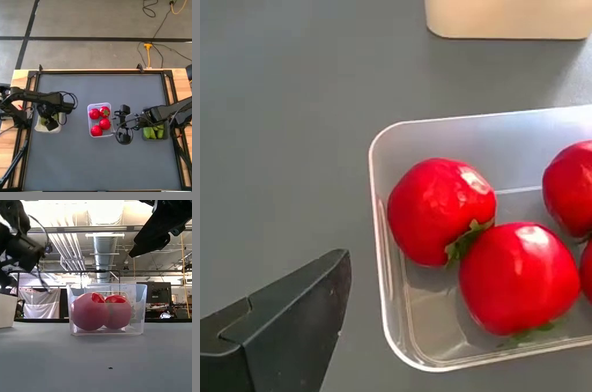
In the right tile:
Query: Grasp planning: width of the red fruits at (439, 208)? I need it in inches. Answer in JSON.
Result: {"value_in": 2.6}
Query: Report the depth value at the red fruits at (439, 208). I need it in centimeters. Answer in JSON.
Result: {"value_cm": 21.7}
